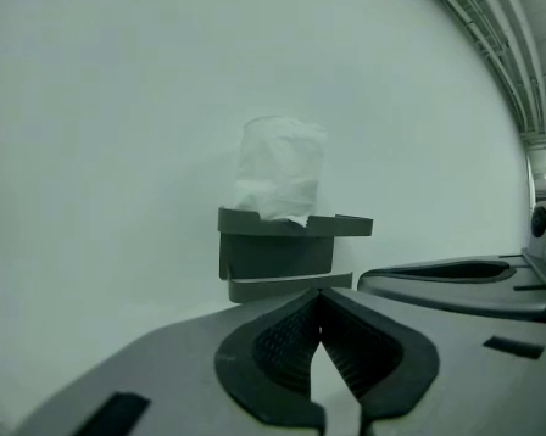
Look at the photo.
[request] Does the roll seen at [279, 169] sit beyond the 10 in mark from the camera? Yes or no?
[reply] No
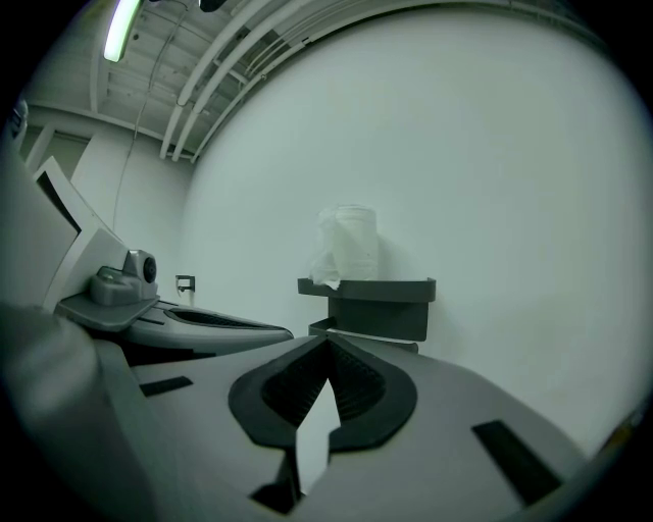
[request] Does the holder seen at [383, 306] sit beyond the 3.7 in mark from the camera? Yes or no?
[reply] Yes
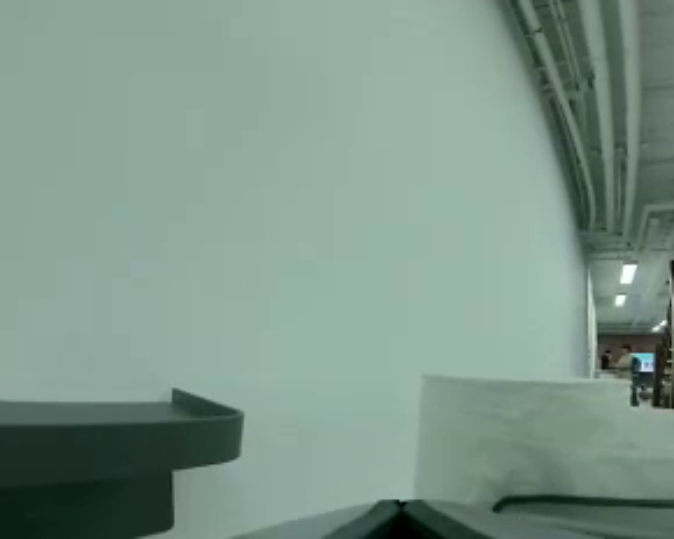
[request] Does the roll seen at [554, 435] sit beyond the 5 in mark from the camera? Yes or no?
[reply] No
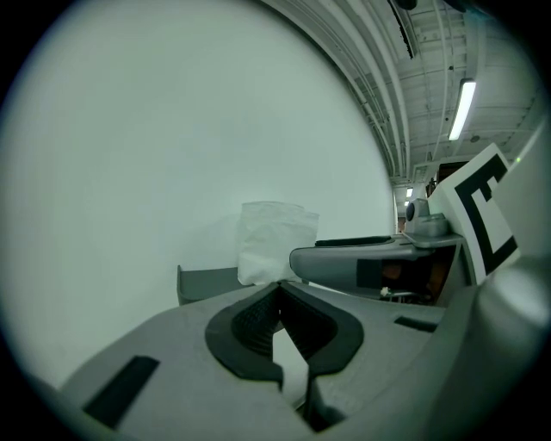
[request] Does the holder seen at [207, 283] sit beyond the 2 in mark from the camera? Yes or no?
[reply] Yes
